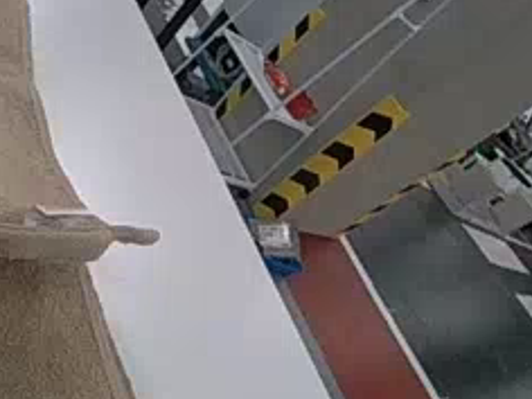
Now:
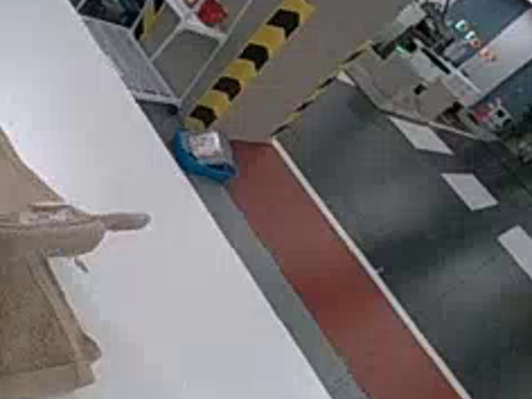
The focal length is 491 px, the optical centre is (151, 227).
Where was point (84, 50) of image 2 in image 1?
[202, 169]
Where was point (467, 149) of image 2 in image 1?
out of view
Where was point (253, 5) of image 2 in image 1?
[345, 104]
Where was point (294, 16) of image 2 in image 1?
[387, 121]
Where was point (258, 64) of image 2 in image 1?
[341, 162]
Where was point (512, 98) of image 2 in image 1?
out of view
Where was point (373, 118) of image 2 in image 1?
[446, 224]
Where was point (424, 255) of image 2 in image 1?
[494, 386]
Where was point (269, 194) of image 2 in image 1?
[332, 295]
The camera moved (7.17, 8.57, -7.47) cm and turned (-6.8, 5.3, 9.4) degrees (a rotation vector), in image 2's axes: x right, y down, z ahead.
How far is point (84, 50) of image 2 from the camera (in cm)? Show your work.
Same point in image 1: (202, 169)
Lens distortion: small
Without the rotation = (202, 169) rotated by (6.8, -5.3, -9.4) degrees = (142, 105)
Parallax in x = 142 - 84 = 58 px
Pixels from centre = 142 - 151 = -9 px
Depth = (focal length * move right - pixels from centre * move ahead) / parallax = (491 * 7.17 - (-9) * (-7.47)) / 58 = (3520.47 - 67.23) / 58 = 3453.24 / 58 = 59.5 cm
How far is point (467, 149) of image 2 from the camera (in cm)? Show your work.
Same point in image 1: out of view, so can't triangulate
Depth ~ 815.5 cm
